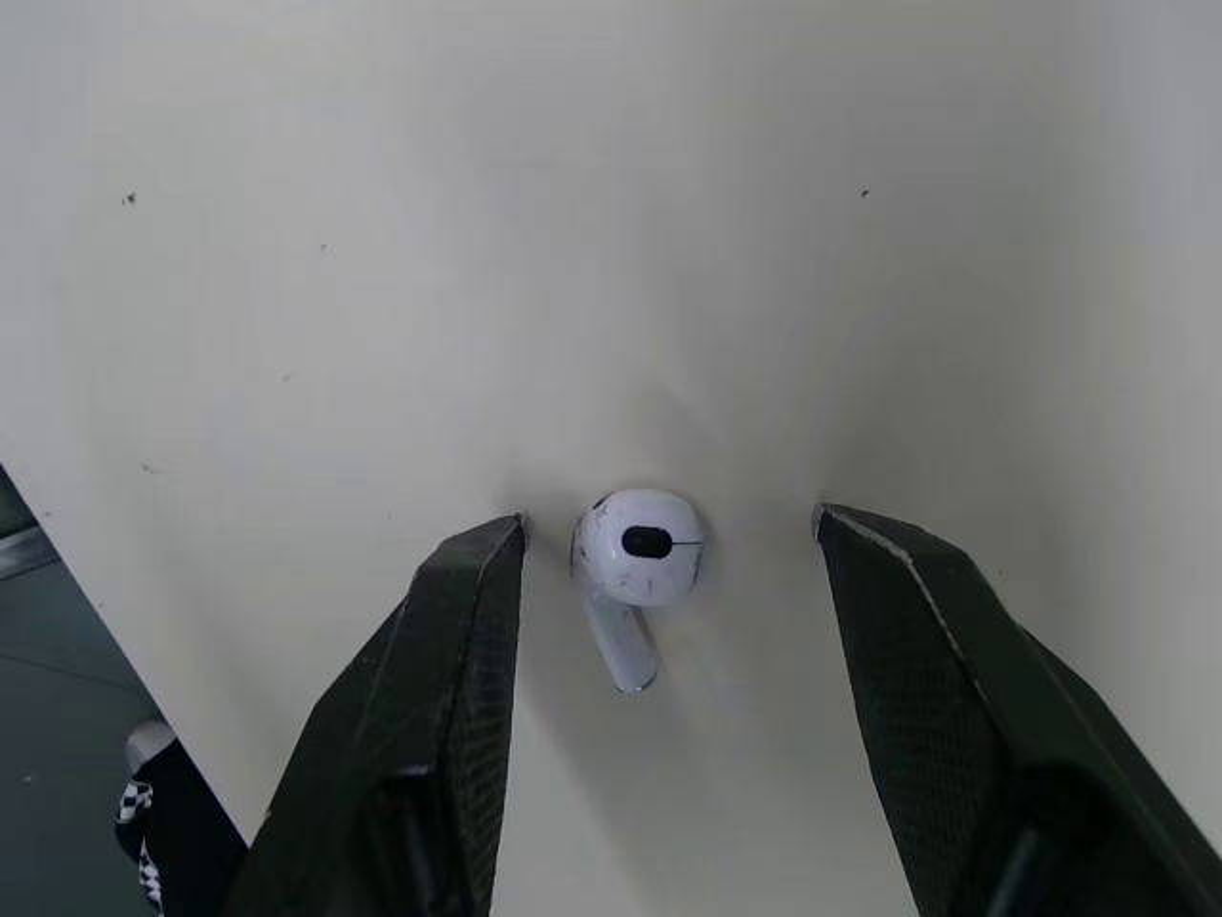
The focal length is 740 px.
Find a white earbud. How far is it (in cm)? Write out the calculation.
Location: (638, 543)
Opposite edges: (571, 560), (673, 603)
Size in the image = √((673 - 571)² + (603 - 560)²) = 111 px
True size ≈ 1.6 cm
Distance from the camera = focal length · true size / size in the image = 740 · 1.6 / 111 = 10.7 cm
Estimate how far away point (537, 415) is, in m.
0.102
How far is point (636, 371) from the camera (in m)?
0.099
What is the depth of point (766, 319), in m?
0.096
